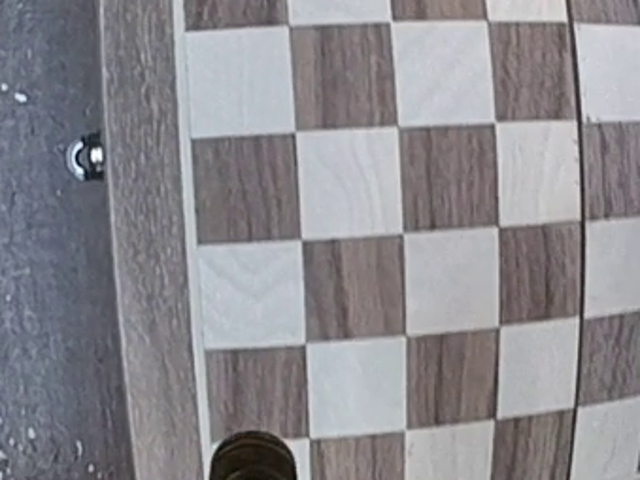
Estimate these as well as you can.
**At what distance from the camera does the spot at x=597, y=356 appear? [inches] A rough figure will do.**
Close to 8in.

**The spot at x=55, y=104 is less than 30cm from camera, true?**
yes

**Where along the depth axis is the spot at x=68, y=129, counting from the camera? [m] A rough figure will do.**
It's about 0.20m away.

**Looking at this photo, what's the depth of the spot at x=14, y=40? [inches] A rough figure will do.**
Maybe 7in.

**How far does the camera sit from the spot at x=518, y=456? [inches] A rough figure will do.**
The spot at x=518, y=456 sits about 8in away.

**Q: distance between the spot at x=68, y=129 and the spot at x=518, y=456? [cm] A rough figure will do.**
That's roughly 18cm.

